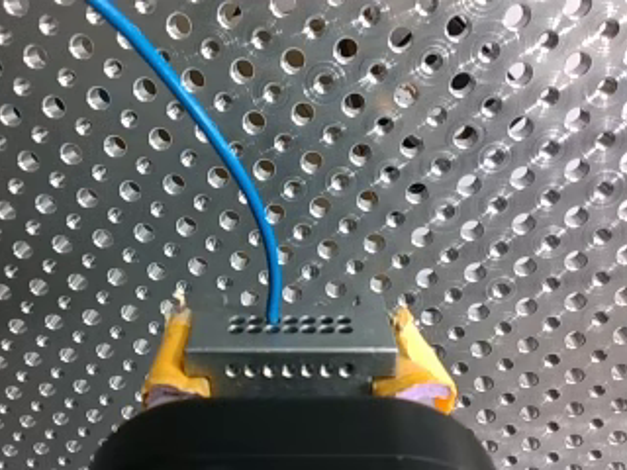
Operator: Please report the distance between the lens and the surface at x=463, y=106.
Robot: About 22.8 cm
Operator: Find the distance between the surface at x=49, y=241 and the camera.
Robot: About 26.5 cm
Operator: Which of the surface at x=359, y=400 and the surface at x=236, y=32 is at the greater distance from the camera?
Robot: The surface at x=236, y=32
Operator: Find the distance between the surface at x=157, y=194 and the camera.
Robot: About 25.1 cm
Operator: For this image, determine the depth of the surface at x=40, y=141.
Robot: About 24.5 cm
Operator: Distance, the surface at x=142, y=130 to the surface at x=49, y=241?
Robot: About 7.3 cm
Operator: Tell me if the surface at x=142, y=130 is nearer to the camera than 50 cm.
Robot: Yes
